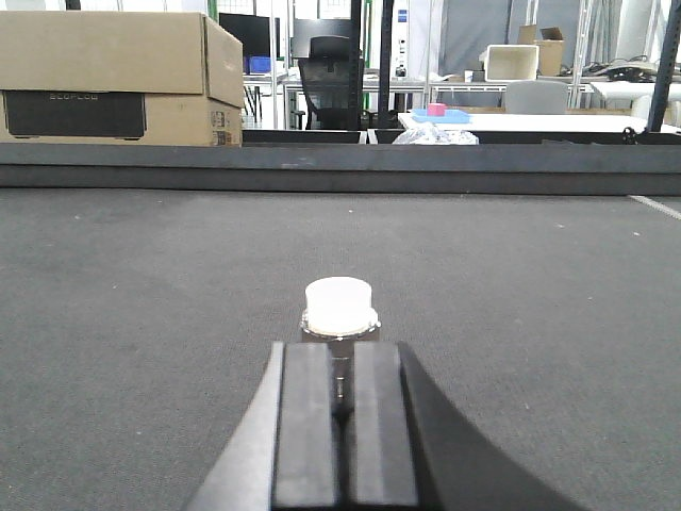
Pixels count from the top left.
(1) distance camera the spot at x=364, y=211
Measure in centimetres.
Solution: The depth of the spot at x=364, y=211 is 83.2 cm.
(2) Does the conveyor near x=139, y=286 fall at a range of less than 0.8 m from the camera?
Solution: yes
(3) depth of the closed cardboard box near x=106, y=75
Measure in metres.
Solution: The closed cardboard box near x=106, y=75 lies at roughly 0.903 m from the camera.
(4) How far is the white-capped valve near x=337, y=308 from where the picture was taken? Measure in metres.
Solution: The camera sees the white-capped valve near x=337, y=308 at a depth of 0.313 m.
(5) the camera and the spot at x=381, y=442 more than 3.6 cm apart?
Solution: yes
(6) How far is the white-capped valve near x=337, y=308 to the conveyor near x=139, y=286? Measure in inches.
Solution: The conveyor near x=139, y=286 lies at a distance from the white-capped valve near x=337, y=308 of about 12.9 in.
